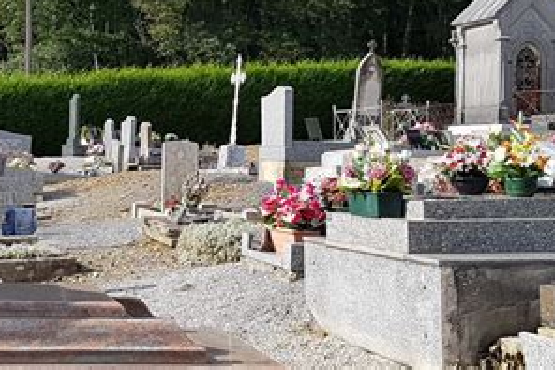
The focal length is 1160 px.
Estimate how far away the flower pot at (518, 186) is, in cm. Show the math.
Opposite edges: (504, 187), (537, 186)
True size ≈ 22.7 cm
Size in pixels = √((537 - 504)² + (187 - 186)²) = 33 px
Depth = focal length × true size / size in pixels = 1160 × 22.7 / 33 = 797.9 cm
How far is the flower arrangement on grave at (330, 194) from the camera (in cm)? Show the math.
Opposite edges: (327, 176), (337, 209)
True size ≈ 29.2 cm
Size in pixels = √((337 - 327)² + (209 - 176)²) = 34 px
Depth = focal length × true size / size in pixels = 1160 × 29.2 / 34 = 996.2 cm
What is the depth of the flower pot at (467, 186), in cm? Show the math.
Opposite edges: (451, 184), (488, 184)
True size ≈ 26.7 cm
Size in pixels = 488 - 451 = 37 px
Depth = focal length × true size / size in pixels = 1160 × 26.7 / 37 = 837.1 cm
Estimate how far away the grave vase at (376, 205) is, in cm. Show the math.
Opposite edges: (348, 203), (405, 205)
True size ≈ 38.0 cm
Size in pixels = √((405 - 348)² + (205 - 203)²) = 57 px
Depth = focal length × true size / size in pixels = 1160 × 38.0 / 57 = 773.3 cm
